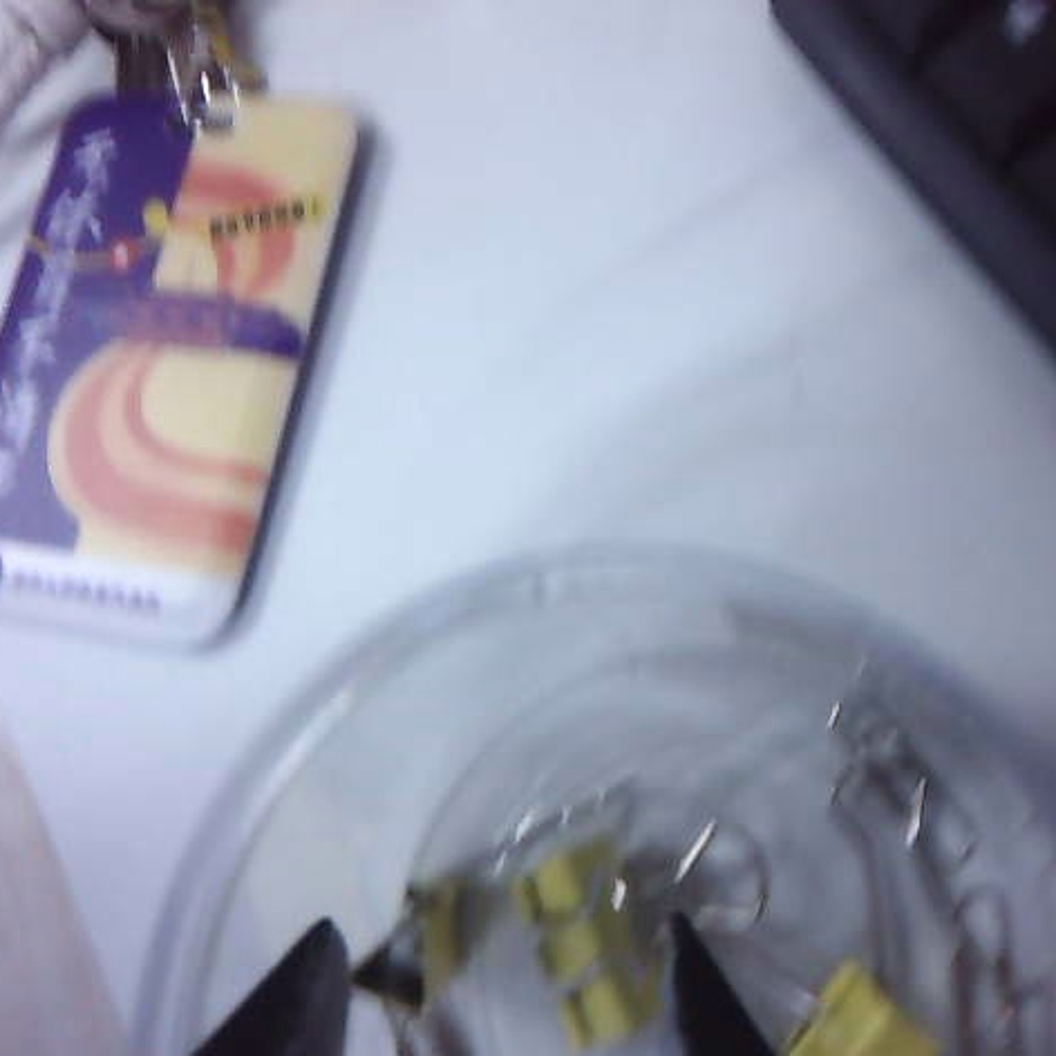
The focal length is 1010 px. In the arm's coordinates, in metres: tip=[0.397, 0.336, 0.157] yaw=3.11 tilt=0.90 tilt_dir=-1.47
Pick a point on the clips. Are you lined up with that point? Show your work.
Clips: at (589, 951)
Spot straight below the gripper: (618, 918)
Offset right in the image ≈ -0.004 m
Offset up in the image ≈ -0.005 m
Image right, in the arm's axes = (cos(yaw), sin(yaw)) = (cos(3.11), sin(3.11)) = (-1.000, 0.032)
Image up, in the arm's axes = (-sin(yaw), cos(yaw)) = (-0.032, -1.000)
Move = offset right × image right + offset up × image up = -0.004 × (-1.000, 0.032) + (-0.005) × (-0.032, -1.000) = (0.004, 0.005) m
Goal = tip + move = (0.397, 0.336) + (0.004, 0.005) = (0.401, 0.341) m
Length of the move = √(0.004² + 0.005²) = 0.006 m
Lined up (within 0.02 m)? 0.006 < 0.02, so yes
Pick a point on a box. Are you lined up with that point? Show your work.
Box: at (327, 717)
Spot straight below the gripper: (618, 918)
Offset right in the image ≈ -0.054 m
Offset up in the image ≈ 0.031 m
Image right, in the arm's axes = (cos(yaw), sin(yaw)) = (cos(3.11), sin(3.11)) = (-1.000, 0.032)
Image up, in the arm's axes = (-sin(yaw), cos(yaw)) = (-0.032, -1.000)
Move = offset right × image right + offset up × image up = -0.054 × (-1.000, 0.032) + 0.031 × (-0.032, -1.000) = (0.053, -0.033) m
Goal = tip + move = (0.397, 0.336) + (0.053, -0.033) = (0.450, 0.303) m
Length of the move = √(0.053² + (-0.033)²) = 0.062 m
Lined up (within 0.02 m)? 0.062 ≥ 0.02, so no
